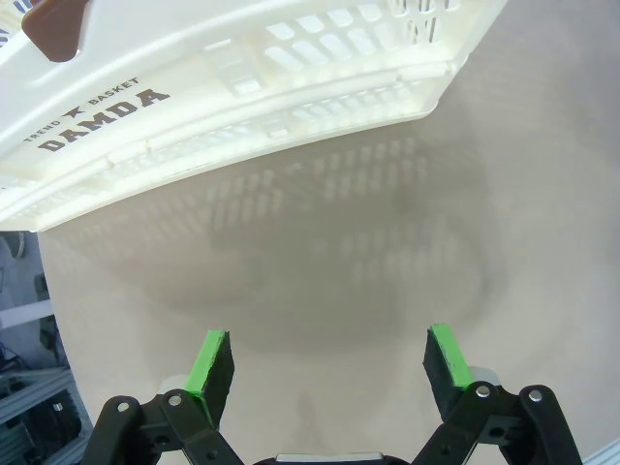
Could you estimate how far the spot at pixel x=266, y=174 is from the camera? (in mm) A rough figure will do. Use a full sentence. Relative to the camera, the spot at pixel x=266, y=174 sits at a depth of 252mm.
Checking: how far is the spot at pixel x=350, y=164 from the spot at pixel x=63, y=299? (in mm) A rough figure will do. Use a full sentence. The direct distance between the spot at pixel x=350, y=164 and the spot at pixel x=63, y=299 works out to 287mm.
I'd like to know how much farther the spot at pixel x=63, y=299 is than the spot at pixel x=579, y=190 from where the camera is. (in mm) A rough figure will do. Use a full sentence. Taking the spot at pixel x=579, y=190 as the reference, the spot at pixel x=63, y=299 is farther away by 47mm.
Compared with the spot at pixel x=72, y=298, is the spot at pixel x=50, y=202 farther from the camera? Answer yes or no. no
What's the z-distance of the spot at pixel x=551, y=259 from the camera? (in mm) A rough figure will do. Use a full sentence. Measured from the camera, the spot at pixel x=551, y=259 is 232mm away.
